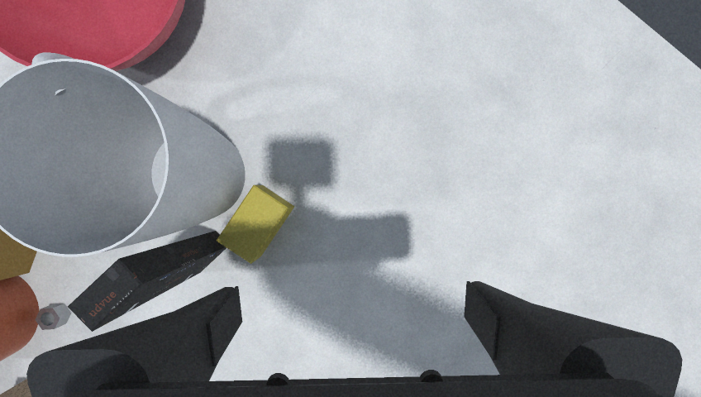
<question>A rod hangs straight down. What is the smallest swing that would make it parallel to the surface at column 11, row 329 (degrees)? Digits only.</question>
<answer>3</answer>
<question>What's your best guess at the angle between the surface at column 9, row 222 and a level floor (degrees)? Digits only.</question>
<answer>90</answer>
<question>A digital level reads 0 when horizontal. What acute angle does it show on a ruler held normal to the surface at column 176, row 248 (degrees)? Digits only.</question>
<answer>0</answer>
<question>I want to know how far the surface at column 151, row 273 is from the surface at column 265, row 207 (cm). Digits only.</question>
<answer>9</answer>
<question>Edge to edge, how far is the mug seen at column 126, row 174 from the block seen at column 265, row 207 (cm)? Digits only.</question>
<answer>1</answer>
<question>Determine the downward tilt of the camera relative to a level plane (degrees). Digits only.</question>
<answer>89</answer>
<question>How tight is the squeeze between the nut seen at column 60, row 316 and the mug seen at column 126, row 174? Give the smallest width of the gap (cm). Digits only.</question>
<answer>13</answer>
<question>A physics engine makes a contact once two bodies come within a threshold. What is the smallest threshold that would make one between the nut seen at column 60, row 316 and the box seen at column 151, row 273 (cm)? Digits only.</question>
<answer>12</answer>
